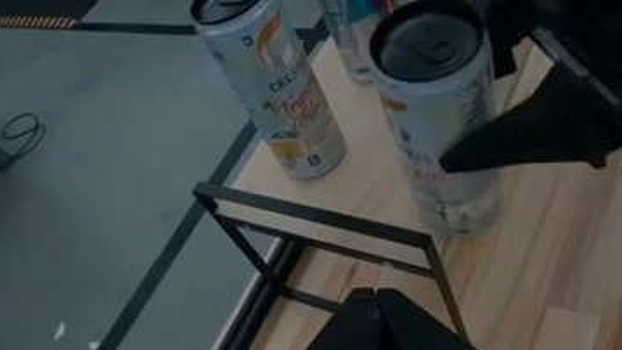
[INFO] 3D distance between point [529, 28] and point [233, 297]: 142.9 cm
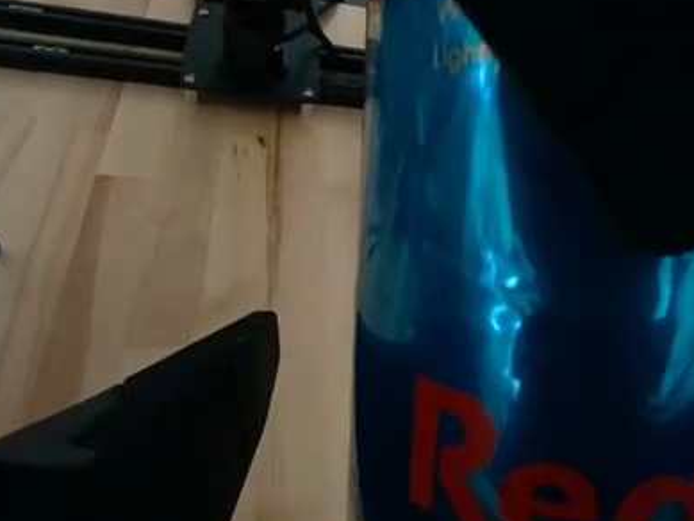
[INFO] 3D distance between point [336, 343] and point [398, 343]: 37.1 cm
